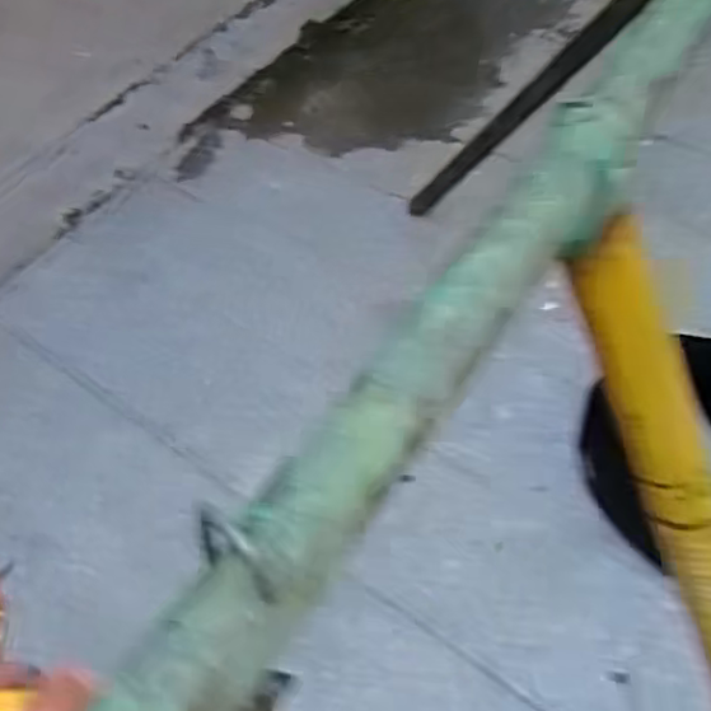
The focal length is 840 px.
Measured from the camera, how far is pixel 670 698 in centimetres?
148.7

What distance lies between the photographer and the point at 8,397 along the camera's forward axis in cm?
170.2

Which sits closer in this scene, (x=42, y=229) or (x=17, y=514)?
(x=17, y=514)

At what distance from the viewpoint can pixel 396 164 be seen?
85.87 inches

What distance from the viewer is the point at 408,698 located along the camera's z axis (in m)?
1.451

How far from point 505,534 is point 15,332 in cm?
107.6

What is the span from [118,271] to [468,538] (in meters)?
0.946

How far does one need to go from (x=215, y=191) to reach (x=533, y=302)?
80.8 centimetres

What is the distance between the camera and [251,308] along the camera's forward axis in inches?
73.40

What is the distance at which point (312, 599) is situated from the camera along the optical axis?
402 millimetres

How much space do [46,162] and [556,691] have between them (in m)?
1.622

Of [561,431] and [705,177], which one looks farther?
[705,177]

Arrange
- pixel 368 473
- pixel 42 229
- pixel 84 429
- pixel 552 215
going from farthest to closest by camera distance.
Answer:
pixel 42 229
pixel 84 429
pixel 552 215
pixel 368 473

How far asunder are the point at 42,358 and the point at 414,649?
3.040 feet

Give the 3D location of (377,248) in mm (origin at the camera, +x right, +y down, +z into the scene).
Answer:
(43, -257, 1984)

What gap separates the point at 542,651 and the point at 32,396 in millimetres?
1048

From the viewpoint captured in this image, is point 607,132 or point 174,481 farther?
point 174,481

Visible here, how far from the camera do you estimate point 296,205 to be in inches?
81.41

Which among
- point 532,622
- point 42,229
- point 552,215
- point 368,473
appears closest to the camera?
point 368,473

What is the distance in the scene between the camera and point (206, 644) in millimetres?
373

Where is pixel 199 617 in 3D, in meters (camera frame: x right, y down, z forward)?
(-0.070, 0.111, 0.380)

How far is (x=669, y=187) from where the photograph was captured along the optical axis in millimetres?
2195

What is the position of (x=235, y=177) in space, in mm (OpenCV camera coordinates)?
(-312, -464, 2116)
